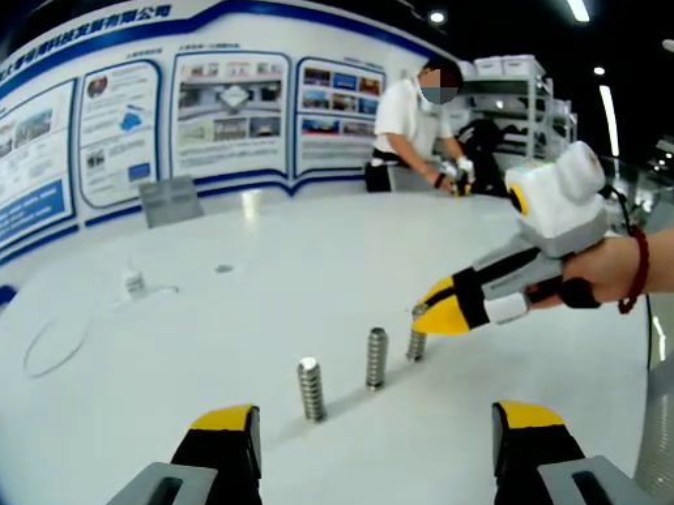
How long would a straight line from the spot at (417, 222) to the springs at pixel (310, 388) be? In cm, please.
approx. 69.3 cm

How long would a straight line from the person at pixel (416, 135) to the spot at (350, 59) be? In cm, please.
approx. 144.6 cm

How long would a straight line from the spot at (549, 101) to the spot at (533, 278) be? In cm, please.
approx. 298.0 cm

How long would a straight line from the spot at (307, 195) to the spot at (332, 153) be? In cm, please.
approx. 44.9 cm

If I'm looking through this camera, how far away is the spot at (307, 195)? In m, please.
approx. 2.450 m

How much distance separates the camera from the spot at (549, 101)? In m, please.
approx. 1.833 m

